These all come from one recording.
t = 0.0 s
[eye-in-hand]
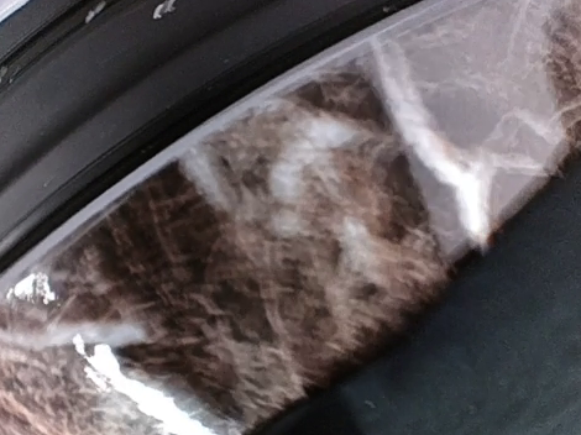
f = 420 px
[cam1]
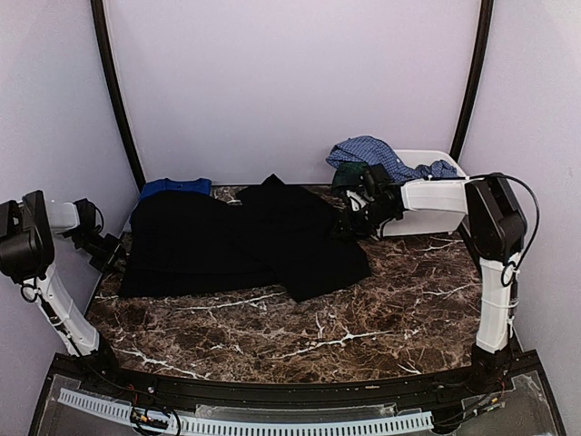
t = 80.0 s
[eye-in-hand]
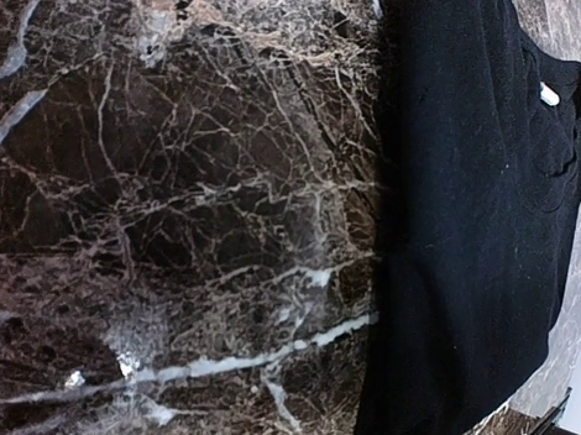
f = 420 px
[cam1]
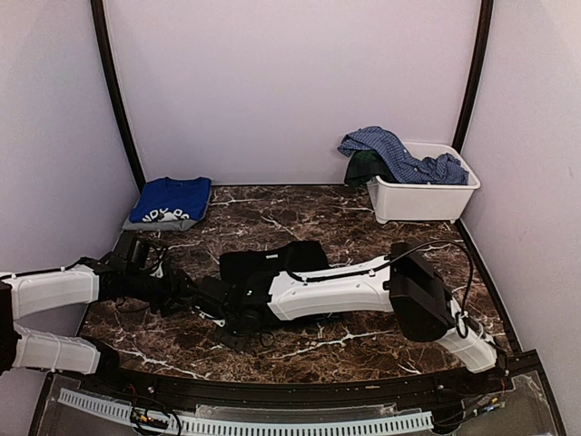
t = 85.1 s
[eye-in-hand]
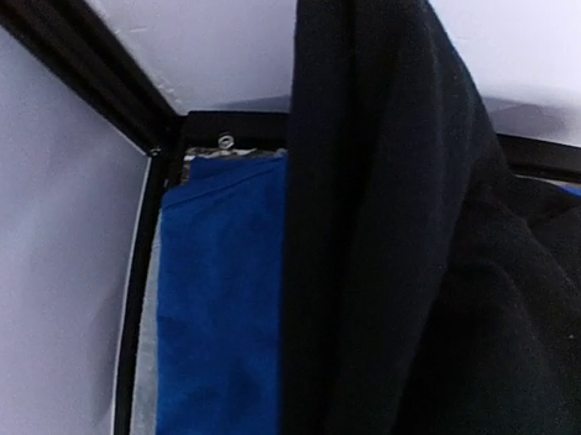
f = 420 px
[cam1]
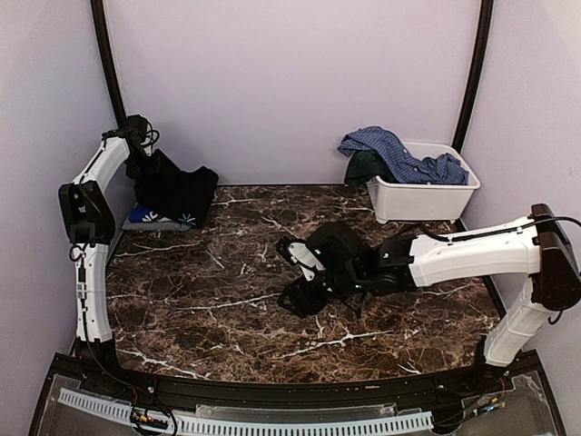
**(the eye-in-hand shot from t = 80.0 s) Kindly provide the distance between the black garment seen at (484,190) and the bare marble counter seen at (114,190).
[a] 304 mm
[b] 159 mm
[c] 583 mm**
b

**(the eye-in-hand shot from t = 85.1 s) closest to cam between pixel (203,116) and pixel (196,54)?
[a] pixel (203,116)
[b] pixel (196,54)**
b

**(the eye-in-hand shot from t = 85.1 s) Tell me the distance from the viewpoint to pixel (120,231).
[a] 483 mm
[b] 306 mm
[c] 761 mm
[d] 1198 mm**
b

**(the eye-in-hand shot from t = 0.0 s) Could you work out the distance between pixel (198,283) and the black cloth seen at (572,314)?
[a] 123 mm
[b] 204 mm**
a

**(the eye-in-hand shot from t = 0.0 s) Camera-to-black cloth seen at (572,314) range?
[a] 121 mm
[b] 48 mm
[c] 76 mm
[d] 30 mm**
a

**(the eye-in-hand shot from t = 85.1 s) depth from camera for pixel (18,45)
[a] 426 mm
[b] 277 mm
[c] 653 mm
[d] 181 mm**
d

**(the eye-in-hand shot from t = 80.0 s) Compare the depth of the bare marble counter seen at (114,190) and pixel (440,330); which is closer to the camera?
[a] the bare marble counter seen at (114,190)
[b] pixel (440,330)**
a

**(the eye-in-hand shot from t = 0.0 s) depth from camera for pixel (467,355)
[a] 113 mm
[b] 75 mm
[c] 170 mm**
a

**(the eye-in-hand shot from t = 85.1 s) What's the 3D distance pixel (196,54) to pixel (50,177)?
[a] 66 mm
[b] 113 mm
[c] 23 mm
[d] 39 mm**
b

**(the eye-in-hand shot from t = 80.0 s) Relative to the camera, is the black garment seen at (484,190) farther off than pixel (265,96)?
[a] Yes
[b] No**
a

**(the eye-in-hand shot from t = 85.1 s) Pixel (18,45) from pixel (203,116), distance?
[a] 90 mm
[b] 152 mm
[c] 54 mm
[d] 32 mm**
b

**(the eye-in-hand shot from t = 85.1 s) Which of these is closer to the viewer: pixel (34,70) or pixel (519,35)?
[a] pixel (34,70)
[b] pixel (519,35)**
b

